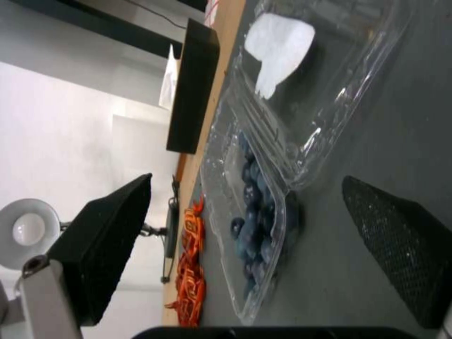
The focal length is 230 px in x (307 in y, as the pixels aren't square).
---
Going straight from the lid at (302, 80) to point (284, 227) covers ten centimetres.
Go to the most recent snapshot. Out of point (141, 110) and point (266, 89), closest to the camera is point (266, 89).
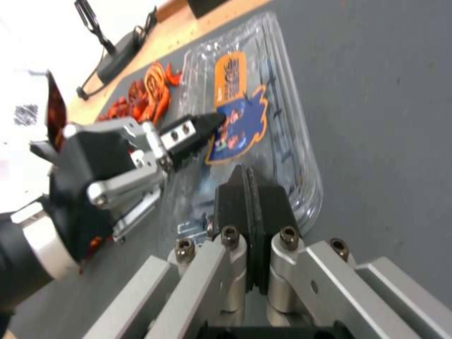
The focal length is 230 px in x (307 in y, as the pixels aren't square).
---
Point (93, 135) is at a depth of thirteen centimetres.
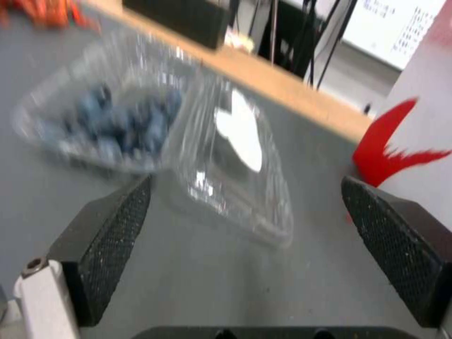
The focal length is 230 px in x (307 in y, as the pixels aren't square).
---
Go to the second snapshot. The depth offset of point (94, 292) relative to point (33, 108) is eight centimetres.
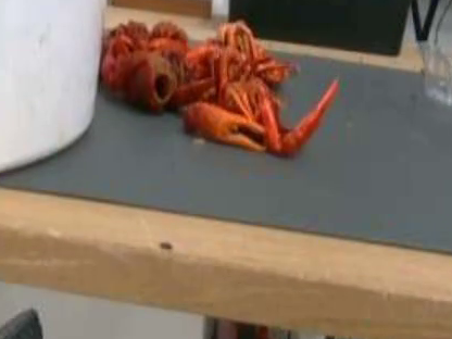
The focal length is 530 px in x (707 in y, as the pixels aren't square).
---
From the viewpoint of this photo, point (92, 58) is thirty centimetres away.
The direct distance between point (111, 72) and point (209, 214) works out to seventeen centimetres.
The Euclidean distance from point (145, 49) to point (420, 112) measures twenty-four centimetres.
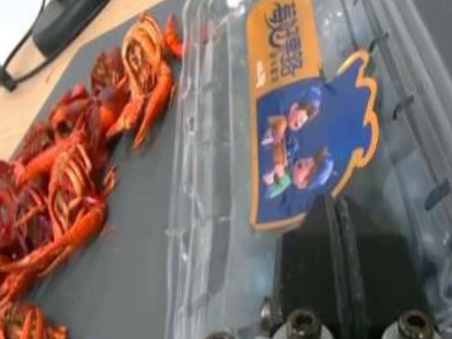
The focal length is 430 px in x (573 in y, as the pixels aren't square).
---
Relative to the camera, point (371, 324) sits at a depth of nine centimetres.
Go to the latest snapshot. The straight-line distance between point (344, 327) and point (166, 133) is twenty-three centimetres.
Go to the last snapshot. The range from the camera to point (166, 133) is thirty-one centimetres.
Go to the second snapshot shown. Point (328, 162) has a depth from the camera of sixteen centimetres.
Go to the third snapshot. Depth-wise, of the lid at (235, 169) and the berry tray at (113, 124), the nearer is the berry tray.
